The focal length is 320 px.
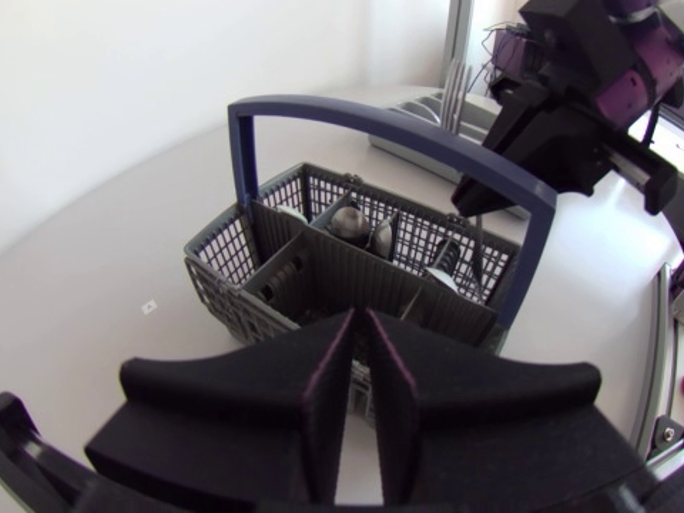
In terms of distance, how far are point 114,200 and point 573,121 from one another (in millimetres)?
636

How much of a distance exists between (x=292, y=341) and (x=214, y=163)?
1.827 feet

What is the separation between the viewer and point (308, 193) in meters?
0.307

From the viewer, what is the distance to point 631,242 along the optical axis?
0.391 meters

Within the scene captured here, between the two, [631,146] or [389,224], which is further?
[389,224]

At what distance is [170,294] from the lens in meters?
0.340

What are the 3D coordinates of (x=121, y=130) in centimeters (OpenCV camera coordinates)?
(-44.6, -24.0, 50.2)

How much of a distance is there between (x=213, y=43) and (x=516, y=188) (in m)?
0.689

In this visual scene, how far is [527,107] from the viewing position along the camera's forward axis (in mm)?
153

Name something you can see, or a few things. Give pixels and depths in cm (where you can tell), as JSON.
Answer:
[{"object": "organizer", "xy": [411, 153]}, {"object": "spoon", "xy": [352, 224], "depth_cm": 25.2}, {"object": "basket", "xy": [291, 268], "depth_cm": 25.0}]

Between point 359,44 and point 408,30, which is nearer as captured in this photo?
point 359,44

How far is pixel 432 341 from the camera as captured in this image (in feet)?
0.231

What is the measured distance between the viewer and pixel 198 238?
0.234 m

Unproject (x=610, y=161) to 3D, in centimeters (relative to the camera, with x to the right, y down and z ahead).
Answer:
(14.4, -4.8, 12.4)

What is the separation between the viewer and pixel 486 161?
0.126 m

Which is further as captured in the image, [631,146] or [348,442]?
[348,442]

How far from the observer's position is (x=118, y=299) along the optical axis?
0.330 meters

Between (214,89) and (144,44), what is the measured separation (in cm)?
20.3
